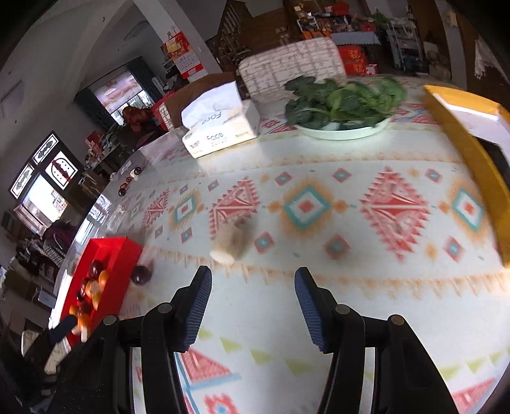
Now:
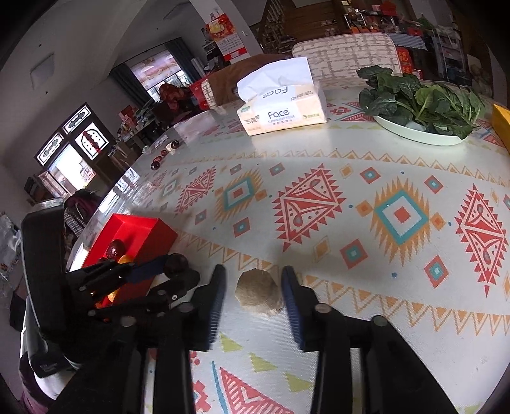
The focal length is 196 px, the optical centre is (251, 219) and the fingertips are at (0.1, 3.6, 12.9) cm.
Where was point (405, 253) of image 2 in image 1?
[307, 236]
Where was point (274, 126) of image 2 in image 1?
[213, 147]
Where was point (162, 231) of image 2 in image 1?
[130, 247]
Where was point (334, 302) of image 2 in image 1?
[249, 281]
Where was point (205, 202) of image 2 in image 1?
[161, 219]
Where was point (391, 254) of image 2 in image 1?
[294, 239]
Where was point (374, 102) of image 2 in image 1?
[292, 113]
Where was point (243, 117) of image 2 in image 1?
[187, 144]
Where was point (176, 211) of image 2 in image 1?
[140, 230]
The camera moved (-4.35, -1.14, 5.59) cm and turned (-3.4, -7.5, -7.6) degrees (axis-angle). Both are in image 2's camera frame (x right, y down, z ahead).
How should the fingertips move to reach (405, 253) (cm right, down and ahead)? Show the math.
Match in image 1: (307, 236)
Lens distortion: too large to triangulate
Depth by eye ≈ 11.1 cm
Right of the camera ≈ 11.4 cm
Down from the camera ≈ 2.5 cm
Offset = (right, down, depth) - fingertips = (11.4, 2.5, 11.1) - (0.1, 3.6, 12.9) = (11.3, -1.1, -1.8) cm
Between the fingers? no
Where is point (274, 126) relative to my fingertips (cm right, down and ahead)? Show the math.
Match in image 1: (213, 147)
Lens distortion: too large to triangulate
Depth by eye ≈ 29.3 cm
Right of the camera ≈ 3.6 cm
Down from the camera ≈ -15.3 cm
Offset = (right, down, depth) - fingertips = (3.6, -15.3, 29.3) - (0.1, 3.6, 12.9) = (3.5, -18.9, 16.4) cm
Between the fingers? no
